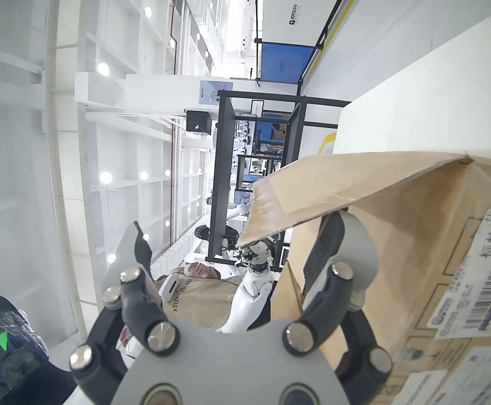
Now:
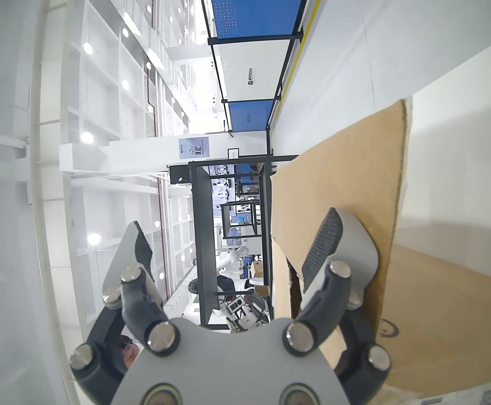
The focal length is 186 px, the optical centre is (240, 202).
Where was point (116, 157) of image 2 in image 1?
[133, 93]
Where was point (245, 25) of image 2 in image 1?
out of view
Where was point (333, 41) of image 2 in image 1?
out of view
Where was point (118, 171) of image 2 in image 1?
[135, 108]
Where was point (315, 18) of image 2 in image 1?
out of view
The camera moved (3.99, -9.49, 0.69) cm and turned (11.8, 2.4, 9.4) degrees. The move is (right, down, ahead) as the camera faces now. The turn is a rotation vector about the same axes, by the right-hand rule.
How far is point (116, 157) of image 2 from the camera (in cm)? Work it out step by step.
In image 1: (133, 93)
Lens distortion: too large to triangulate
Depth ≈ 358.2 cm
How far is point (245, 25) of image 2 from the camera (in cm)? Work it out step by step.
In image 1: out of view, so can't triangulate
Depth ≈ 191.0 cm
